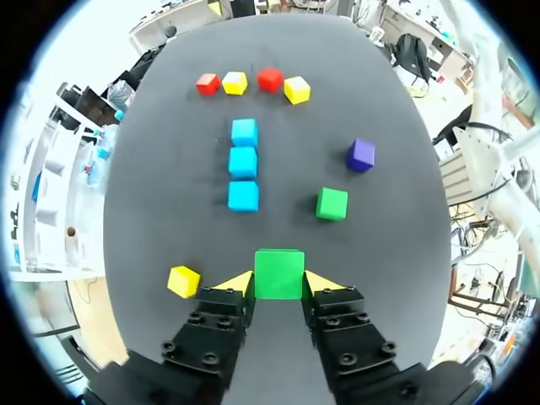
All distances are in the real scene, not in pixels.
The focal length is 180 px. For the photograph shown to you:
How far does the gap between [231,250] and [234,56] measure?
1.314 ft

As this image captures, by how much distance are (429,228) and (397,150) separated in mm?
139

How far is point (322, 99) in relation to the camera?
25.3 centimetres

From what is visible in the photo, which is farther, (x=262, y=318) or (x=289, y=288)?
(x=262, y=318)

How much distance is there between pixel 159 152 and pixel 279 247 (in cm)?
26.0

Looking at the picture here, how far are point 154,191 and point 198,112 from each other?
6.09 inches

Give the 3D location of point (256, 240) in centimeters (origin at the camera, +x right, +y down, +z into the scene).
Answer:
(-2.8, 4.4, 22.1)

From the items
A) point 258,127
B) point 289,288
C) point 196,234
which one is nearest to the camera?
point 289,288

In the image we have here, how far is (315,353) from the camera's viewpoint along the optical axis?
188 mm

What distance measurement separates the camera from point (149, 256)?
222 mm

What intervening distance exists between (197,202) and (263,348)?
23.1 cm

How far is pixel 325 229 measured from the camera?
0.219 m

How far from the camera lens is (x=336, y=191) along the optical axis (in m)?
0.197

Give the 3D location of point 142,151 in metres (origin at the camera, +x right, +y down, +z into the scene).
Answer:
(-0.261, -0.105, 0.255)

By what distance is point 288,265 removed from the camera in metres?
0.102

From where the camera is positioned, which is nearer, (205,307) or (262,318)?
(205,307)

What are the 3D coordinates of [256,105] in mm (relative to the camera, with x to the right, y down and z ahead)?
(-34, -163, 255)

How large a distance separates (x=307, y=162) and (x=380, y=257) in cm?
16.7

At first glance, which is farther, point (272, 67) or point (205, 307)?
point (272, 67)

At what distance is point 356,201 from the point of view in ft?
0.731

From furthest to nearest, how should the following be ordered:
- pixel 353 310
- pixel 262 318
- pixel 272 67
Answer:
pixel 272 67 → pixel 262 318 → pixel 353 310

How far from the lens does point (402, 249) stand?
0.208 meters

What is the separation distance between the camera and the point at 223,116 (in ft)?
0.836
